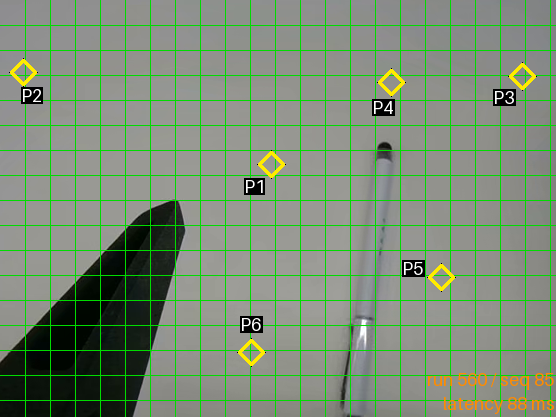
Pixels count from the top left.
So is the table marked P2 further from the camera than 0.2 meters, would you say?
Yes
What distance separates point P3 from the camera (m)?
Its depth is about 0.30 meters.
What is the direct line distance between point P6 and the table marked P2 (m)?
Straight line: 0.24 meters.
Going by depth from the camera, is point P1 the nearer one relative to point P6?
No
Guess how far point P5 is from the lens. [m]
Estimated at 0.26 meters.
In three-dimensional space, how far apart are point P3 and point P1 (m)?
Somewhere around 0.16 meters.
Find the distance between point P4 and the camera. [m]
It's 0.31 meters away.
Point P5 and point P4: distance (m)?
About 0.13 meters, straight-line.
